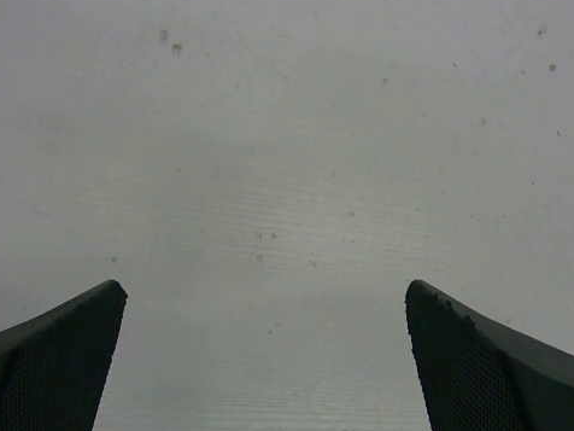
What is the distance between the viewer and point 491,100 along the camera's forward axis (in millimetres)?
327

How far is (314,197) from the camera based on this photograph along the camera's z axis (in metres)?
0.297

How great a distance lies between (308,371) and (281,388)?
0.019 metres

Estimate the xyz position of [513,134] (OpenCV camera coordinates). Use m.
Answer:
(0.157, -0.056, 0.327)

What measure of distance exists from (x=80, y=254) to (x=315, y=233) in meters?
0.140

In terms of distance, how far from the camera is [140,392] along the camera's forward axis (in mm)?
266

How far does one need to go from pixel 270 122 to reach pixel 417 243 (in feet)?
0.402

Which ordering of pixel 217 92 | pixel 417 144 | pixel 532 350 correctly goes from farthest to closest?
pixel 417 144, pixel 217 92, pixel 532 350

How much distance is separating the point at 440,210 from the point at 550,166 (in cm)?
9.1

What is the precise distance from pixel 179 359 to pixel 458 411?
202 millimetres

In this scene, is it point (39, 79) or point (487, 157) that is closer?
point (39, 79)

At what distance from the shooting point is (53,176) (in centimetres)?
27.0

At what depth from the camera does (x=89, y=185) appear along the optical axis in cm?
27.3

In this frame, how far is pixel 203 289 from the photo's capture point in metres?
0.279

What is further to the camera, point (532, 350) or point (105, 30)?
point (105, 30)

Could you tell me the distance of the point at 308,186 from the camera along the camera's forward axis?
0.297m

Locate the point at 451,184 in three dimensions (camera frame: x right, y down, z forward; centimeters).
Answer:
(11.0, -2.1, 31.5)

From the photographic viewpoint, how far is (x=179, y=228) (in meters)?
0.280

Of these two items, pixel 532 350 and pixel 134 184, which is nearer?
pixel 532 350

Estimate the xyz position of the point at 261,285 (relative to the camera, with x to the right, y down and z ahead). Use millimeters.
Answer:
(-16, 43, 285)

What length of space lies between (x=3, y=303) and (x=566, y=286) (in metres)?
0.359

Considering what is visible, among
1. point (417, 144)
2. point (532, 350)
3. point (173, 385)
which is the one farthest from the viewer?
point (417, 144)

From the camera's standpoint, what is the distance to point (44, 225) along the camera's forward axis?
0.266m
